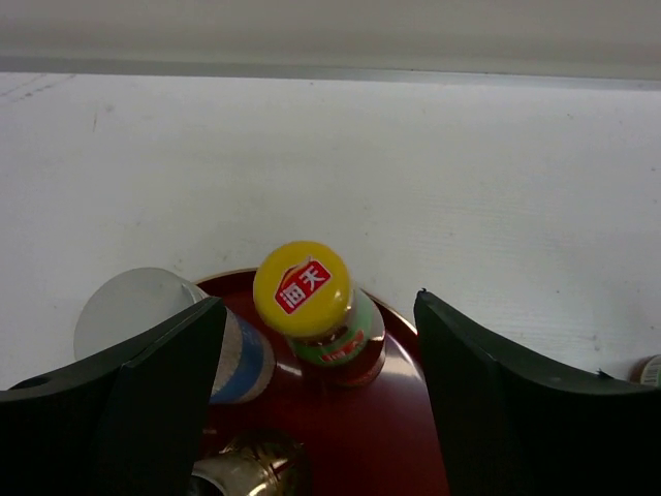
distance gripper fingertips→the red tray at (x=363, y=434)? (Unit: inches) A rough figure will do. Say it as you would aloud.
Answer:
Seven inches.
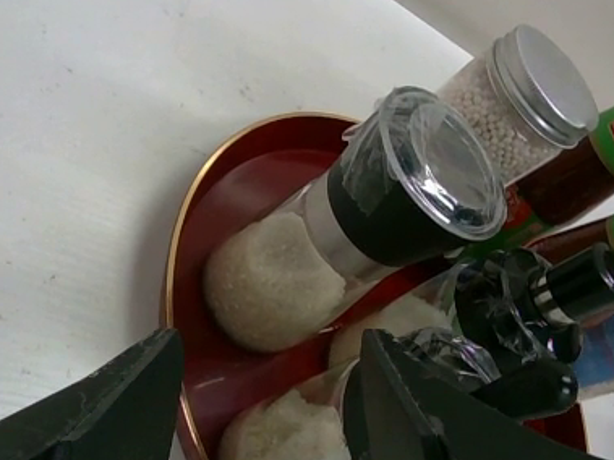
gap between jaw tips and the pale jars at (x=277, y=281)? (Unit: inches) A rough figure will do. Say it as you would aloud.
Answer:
Five inches.
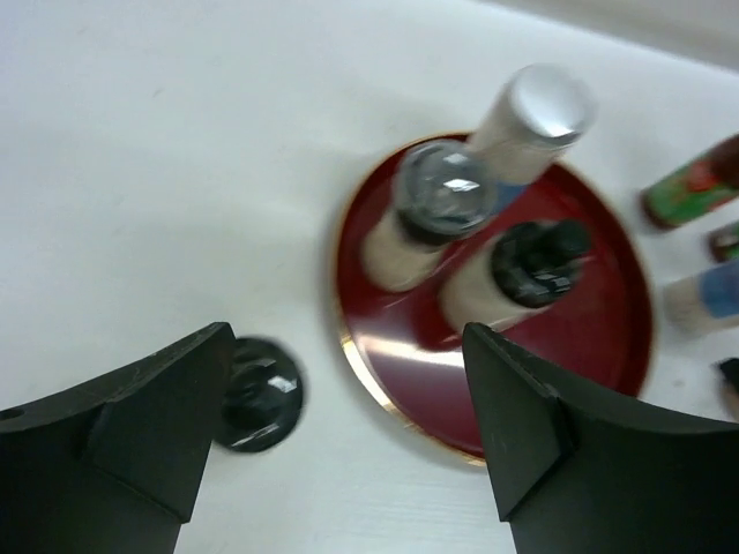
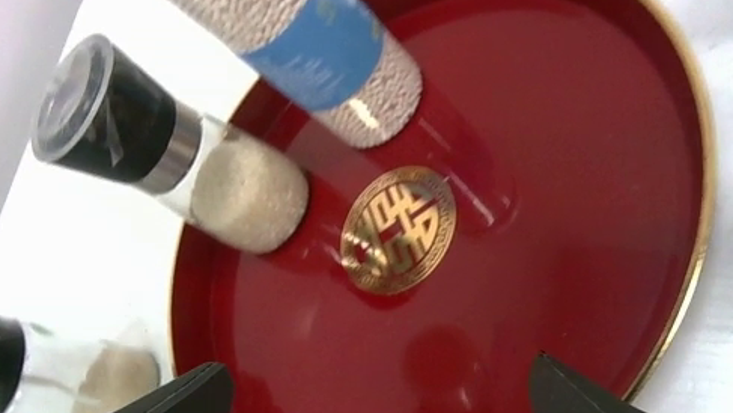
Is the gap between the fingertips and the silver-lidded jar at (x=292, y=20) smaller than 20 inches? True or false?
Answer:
True.
